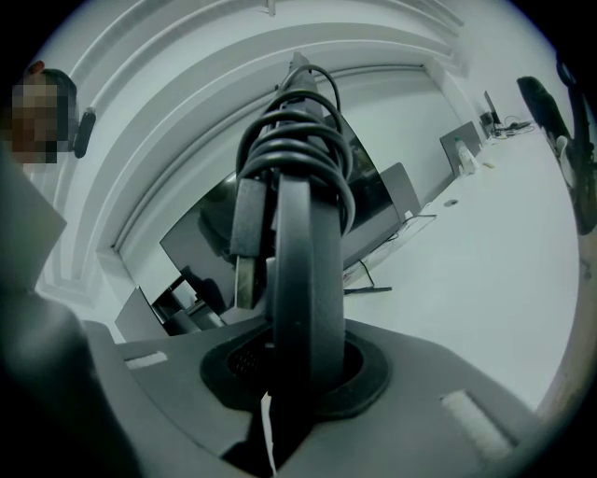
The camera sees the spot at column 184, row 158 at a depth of 66.0 centimetres.
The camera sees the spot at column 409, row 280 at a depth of 30.7 centimetres.
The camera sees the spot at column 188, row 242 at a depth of 33.3 centimetres.
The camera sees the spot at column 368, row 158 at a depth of 32.4 centimetres.
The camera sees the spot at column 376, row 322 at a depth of 27.3 centimetres.
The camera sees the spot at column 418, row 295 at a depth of 25.6 centimetres.
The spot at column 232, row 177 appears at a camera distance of 31.5 centimetres.
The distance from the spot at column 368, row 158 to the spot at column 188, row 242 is 54.2 centimetres.
